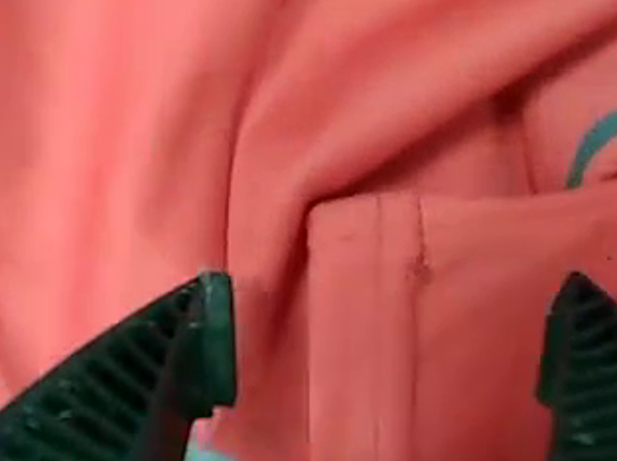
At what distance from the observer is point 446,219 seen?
0.469 ft

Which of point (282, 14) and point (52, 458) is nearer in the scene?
point (52, 458)

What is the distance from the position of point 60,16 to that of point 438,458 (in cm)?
9.5

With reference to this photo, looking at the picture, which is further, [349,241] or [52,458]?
[349,241]

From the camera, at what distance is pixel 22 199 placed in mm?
150

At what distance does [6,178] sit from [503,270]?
8.3 cm

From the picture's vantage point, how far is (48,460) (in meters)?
0.093

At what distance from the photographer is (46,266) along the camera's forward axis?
0.151 m

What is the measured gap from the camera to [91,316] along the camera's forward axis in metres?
0.151

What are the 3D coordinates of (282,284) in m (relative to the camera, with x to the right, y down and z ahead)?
(-0.004, 0.009, 0.152)

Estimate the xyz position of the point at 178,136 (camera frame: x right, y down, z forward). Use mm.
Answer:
(-21, -15, 144)

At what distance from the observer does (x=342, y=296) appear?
14.2cm

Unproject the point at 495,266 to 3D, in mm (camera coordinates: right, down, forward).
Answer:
(30, 6, 146)

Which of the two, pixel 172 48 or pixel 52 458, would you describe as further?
pixel 172 48

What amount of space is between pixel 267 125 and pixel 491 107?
41 millimetres

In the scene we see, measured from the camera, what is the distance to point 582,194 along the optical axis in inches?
5.83

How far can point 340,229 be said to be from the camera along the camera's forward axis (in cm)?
14.2

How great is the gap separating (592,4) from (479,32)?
1.8 centimetres

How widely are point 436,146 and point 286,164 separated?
2.7 centimetres

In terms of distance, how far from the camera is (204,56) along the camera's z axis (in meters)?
0.141

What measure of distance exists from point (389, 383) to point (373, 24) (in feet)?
0.191
